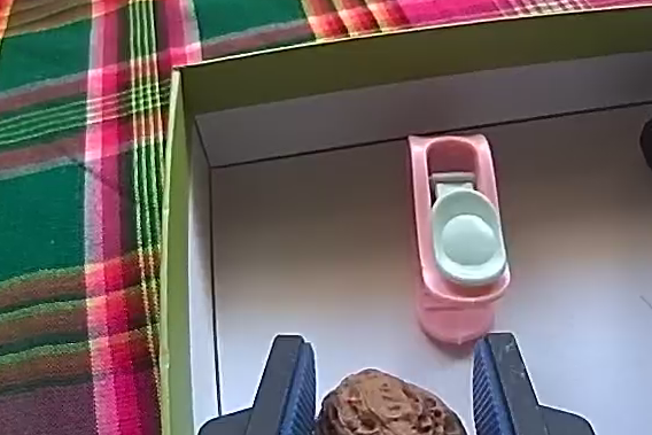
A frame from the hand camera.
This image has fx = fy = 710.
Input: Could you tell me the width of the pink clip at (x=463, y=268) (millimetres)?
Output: Around 17mm, I'd say.
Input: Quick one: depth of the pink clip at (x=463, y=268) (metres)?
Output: It's 0.133m away.
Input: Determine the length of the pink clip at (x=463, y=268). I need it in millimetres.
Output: That's around 45mm.
